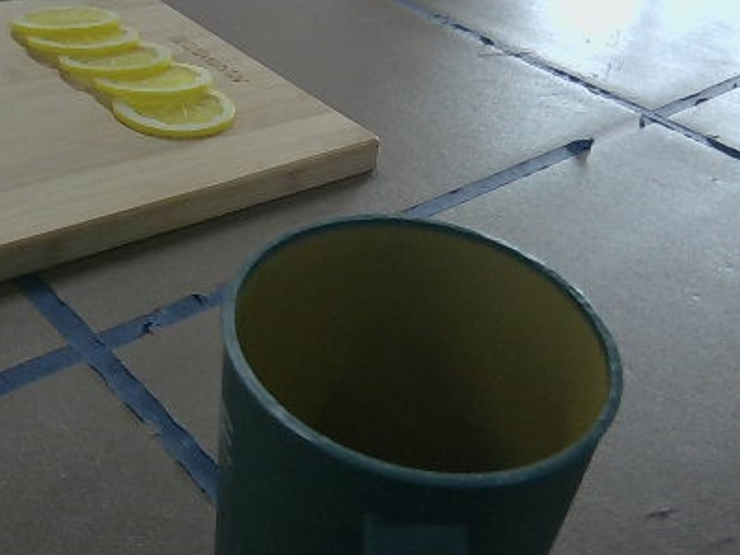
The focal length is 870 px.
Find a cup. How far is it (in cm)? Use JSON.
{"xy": [424, 380], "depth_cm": 22.6}
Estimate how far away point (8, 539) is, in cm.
23.2
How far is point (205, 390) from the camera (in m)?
0.289
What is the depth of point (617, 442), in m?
0.295
